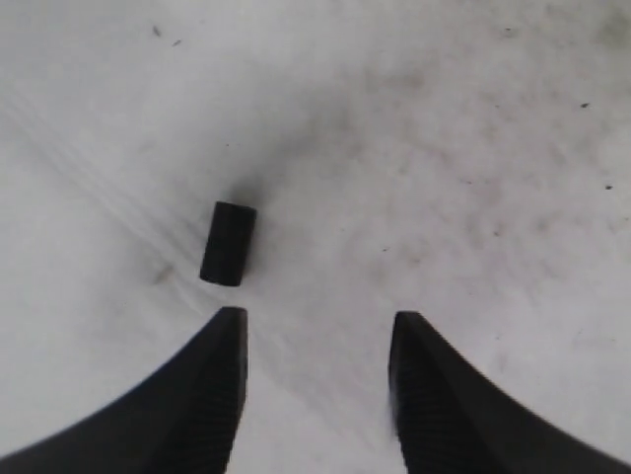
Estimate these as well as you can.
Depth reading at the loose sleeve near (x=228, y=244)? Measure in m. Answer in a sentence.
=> The camera is 0.196 metres from the loose sleeve near (x=228, y=244).
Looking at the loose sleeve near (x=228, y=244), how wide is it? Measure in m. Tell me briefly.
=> Something like 0.018 metres.
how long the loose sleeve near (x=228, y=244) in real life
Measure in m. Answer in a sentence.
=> That's around 0.033 metres.
